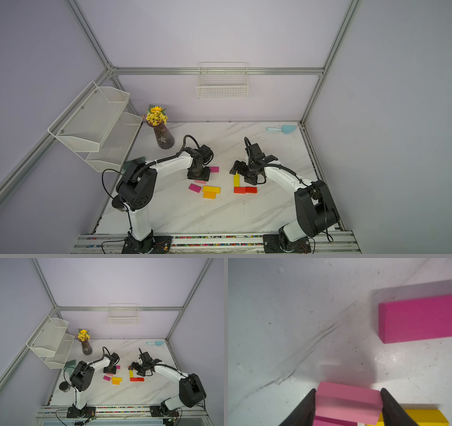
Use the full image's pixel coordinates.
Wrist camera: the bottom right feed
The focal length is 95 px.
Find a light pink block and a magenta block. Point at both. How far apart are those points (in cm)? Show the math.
Light pink block: pixel (348, 401), depth ≈ 8.4 cm
Magenta block: pixel (424, 318), depth ≈ 6.7 cm
Difference in the image plane ≈ 8.5 cm
Depth difference = 8.4 − 6.7 = 1.7 cm
Distance = √(difference in the image plane² + depth difference²) = √(8.5² + 1.7²) = 8.7 cm
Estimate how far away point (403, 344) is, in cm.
9.0
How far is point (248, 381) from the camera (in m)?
0.108
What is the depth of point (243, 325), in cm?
8.6
